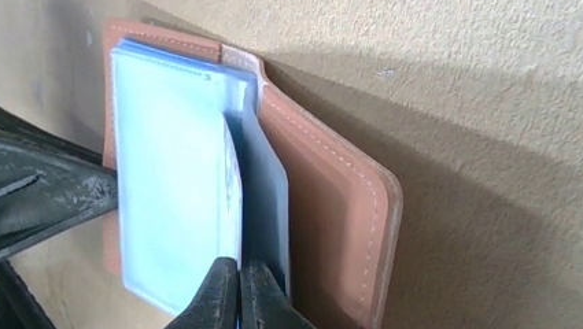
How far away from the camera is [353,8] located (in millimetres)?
141

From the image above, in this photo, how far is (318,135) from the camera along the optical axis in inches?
5.69

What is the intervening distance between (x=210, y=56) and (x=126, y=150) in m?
0.05

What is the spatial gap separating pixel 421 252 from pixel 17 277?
1.321ft

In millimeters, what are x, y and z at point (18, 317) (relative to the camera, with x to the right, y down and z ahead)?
(-207, 116, 429)

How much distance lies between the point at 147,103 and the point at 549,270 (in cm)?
12.9

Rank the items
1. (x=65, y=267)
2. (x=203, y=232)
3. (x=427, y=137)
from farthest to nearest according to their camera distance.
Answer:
(x=65, y=267), (x=203, y=232), (x=427, y=137)

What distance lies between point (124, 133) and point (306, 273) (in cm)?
8.6

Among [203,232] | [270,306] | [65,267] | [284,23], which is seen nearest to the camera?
[270,306]

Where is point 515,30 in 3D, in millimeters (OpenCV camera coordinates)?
(41, -24, 114)

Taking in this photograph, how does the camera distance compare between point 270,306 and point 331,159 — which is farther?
point 331,159

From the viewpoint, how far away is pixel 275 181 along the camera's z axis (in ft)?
0.50

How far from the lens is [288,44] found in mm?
160

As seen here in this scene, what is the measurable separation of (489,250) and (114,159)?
0.15 m

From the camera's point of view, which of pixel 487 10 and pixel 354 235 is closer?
pixel 487 10

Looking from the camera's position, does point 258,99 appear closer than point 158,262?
Yes

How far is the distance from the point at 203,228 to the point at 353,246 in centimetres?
6.6

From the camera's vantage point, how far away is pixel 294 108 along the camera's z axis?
153 millimetres

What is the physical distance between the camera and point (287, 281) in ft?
0.48

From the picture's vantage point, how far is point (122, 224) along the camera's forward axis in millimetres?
215

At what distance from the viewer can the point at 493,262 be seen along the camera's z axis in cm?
12.7

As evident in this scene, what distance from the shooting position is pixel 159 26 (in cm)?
20.3

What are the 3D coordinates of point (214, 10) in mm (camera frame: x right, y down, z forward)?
(-24, -46, 182)
